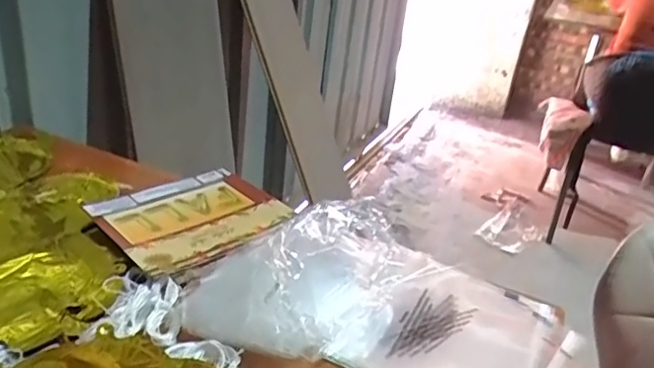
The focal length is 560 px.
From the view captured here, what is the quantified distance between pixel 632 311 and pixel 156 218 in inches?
30.04

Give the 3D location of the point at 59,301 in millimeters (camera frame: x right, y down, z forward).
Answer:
(-254, 111, 529)

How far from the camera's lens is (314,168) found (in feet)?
4.436

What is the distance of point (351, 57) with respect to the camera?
2.448 meters

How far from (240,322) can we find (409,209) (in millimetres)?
2188

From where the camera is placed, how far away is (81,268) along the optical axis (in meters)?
0.565

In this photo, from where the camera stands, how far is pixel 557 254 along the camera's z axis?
2368mm

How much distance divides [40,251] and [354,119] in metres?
2.261

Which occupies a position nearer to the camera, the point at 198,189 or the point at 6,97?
the point at 198,189

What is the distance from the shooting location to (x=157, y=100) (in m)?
1.157

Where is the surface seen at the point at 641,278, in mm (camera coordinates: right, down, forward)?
(513, 154, 908)

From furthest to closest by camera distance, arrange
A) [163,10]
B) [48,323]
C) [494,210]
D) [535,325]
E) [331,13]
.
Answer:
[494,210] → [331,13] → [163,10] → [535,325] → [48,323]

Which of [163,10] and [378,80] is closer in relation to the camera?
[163,10]

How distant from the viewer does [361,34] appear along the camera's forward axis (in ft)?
7.812

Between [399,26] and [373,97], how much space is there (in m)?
0.427

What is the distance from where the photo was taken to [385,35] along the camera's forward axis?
2450mm

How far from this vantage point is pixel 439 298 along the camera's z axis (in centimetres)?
60.8

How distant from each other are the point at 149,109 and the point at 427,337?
0.834m

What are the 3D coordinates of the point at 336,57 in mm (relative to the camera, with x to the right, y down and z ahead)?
(38, -505, 2233)

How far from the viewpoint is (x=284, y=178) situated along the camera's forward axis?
6.086ft

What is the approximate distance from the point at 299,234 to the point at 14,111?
613mm

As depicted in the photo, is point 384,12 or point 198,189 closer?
point 198,189

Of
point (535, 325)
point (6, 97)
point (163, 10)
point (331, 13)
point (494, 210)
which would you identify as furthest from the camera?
point (494, 210)
